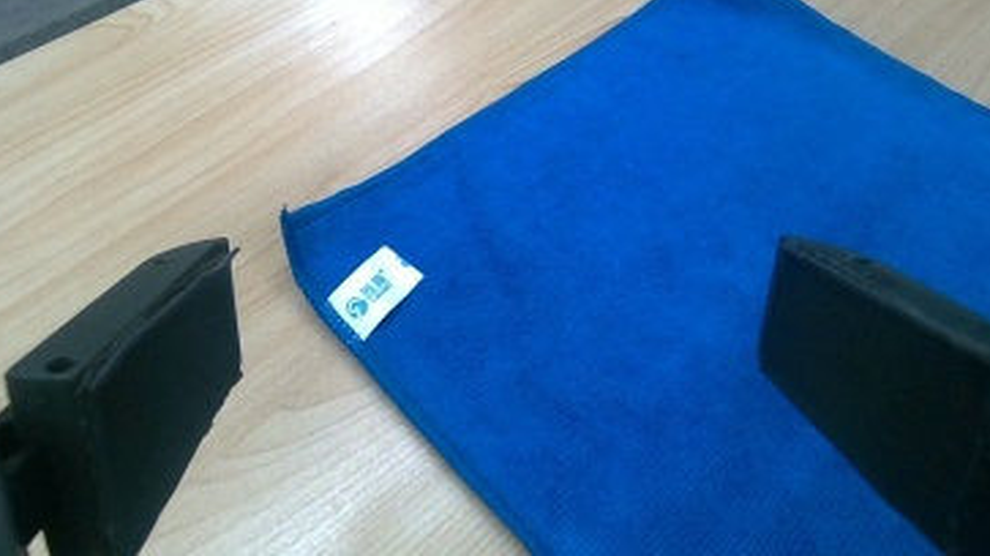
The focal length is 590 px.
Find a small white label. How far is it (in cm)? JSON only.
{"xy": [383, 279], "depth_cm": 22.8}
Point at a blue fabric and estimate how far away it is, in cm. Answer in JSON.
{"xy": [729, 129], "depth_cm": 27.4}
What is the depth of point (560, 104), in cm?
28.1
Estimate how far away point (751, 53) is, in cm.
30.3
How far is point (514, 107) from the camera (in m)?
0.280
